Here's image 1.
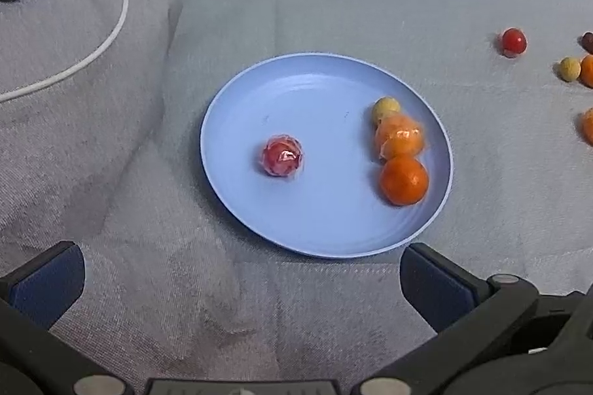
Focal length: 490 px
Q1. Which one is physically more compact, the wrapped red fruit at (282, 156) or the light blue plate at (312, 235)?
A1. the wrapped red fruit

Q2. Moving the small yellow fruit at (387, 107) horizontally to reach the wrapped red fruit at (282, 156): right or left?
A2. left

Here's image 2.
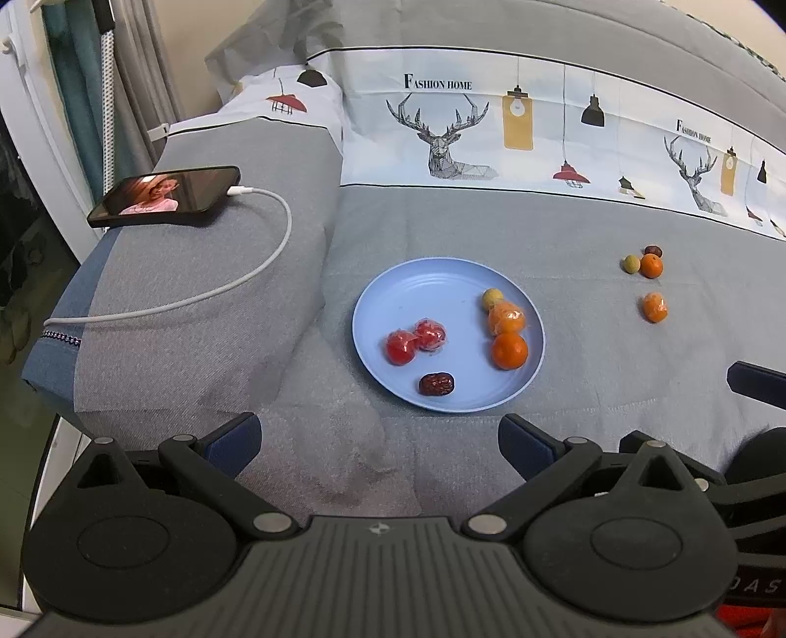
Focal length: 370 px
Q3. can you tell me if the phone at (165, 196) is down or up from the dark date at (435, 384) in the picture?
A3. up

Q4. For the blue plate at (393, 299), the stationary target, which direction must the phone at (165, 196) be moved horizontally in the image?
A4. right

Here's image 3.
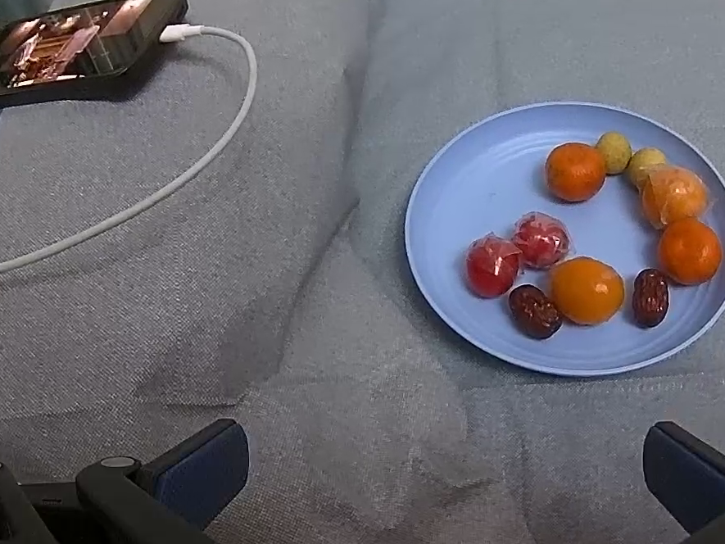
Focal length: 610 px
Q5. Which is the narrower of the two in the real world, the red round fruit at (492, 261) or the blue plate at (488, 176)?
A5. the red round fruit

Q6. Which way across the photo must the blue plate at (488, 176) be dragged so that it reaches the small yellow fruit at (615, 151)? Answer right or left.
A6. right

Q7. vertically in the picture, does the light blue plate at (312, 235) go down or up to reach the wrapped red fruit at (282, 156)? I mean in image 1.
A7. up

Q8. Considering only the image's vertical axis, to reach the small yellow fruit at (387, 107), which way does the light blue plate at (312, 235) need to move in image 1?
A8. up

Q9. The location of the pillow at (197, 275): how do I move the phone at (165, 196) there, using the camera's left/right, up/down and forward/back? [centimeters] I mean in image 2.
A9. 6.1 centimetres to the right, then 8.2 centimetres down, then 3.0 centimetres back

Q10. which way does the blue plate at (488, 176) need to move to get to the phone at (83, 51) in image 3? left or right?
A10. left

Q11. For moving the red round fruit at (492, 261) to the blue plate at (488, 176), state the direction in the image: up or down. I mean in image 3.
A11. up

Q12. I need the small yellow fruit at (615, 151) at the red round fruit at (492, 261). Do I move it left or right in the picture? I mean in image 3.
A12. left

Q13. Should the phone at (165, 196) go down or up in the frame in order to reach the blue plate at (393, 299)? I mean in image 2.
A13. down

